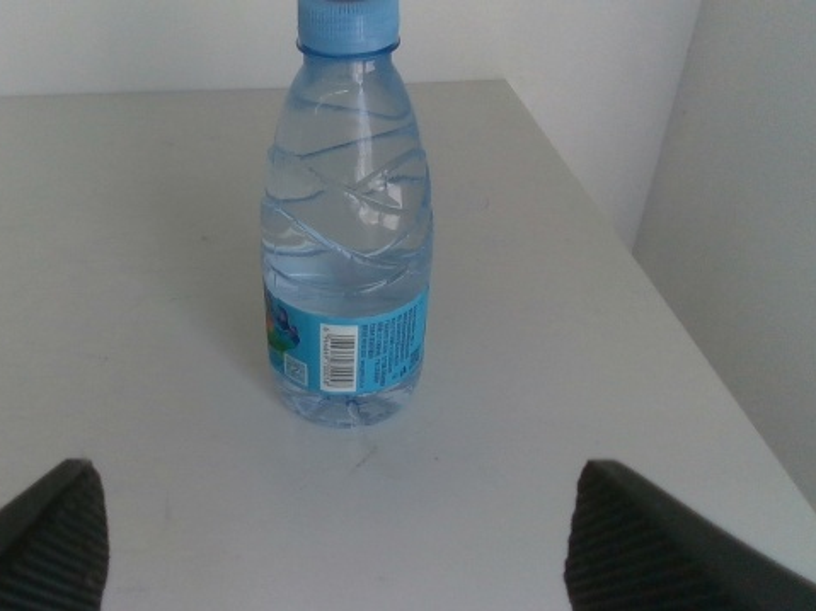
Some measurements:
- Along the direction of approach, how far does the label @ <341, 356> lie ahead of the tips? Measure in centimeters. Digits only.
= 16.2
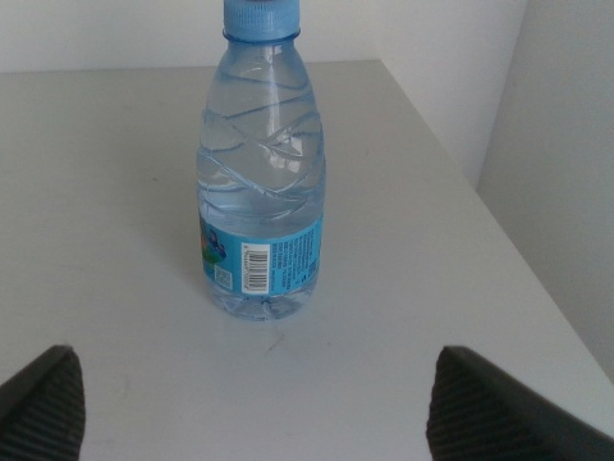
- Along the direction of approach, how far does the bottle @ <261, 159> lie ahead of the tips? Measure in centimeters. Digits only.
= 15.4
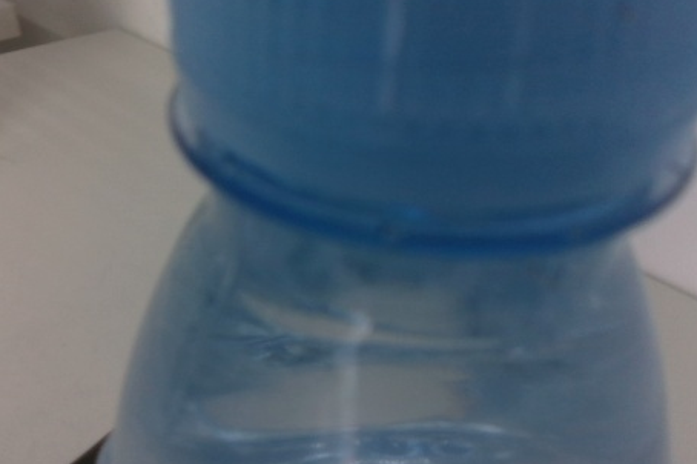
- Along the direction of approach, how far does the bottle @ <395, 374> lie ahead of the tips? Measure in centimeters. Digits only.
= 12.1
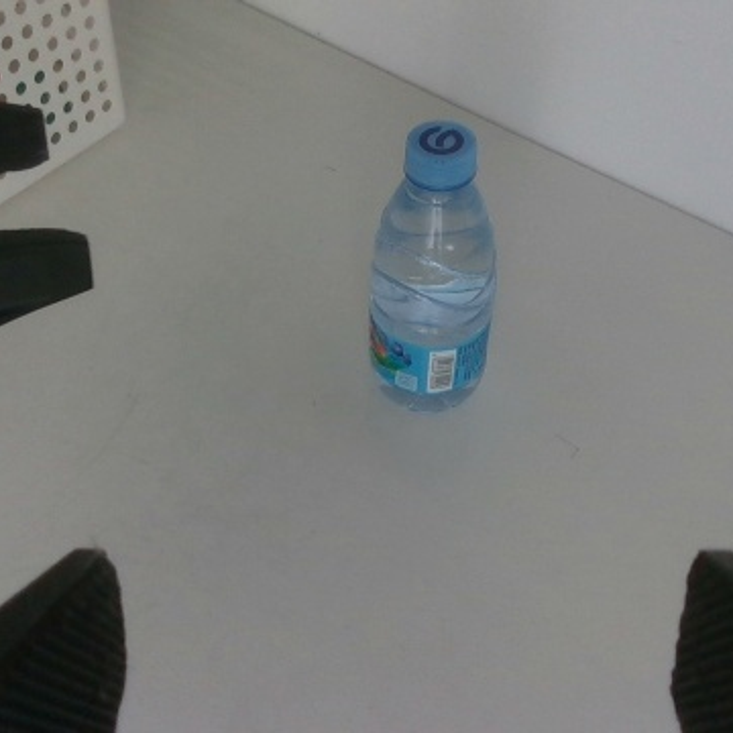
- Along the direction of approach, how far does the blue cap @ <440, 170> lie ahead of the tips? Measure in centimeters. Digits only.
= 30.8
